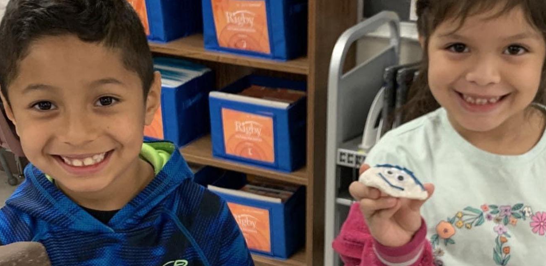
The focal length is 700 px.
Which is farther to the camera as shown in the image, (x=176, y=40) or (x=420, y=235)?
(x=176, y=40)

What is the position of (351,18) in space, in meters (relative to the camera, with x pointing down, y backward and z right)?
(-0.41, -2.48, 0.28)

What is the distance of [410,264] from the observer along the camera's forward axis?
3.54ft

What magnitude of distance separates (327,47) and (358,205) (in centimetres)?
129

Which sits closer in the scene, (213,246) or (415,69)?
(213,246)

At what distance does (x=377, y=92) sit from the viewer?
2354 millimetres

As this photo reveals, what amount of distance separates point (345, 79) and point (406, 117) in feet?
1.48

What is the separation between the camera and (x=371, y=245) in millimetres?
1137

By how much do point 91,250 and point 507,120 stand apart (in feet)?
2.42

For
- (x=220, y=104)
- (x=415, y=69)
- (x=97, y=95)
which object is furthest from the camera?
(x=220, y=104)

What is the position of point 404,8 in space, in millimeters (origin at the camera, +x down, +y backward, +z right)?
(-434, -2415, 460)

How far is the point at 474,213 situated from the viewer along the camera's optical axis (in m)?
1.18

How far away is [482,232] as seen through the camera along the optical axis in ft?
3.85

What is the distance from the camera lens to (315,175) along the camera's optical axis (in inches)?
98.6

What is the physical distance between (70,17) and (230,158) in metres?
1.63

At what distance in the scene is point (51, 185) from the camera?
1.09 m

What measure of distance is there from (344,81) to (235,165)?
0.63 meters

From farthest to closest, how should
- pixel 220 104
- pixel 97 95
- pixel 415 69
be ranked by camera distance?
pixel 220 104 → pixel 415 69 → pixel 97 95

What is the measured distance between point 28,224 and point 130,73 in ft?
0.90

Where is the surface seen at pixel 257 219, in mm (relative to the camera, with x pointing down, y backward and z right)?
(324, -2620, -58)

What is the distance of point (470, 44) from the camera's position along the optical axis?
1.10 m

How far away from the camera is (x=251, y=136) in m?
2.50

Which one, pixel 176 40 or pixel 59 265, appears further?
pixel 176 40
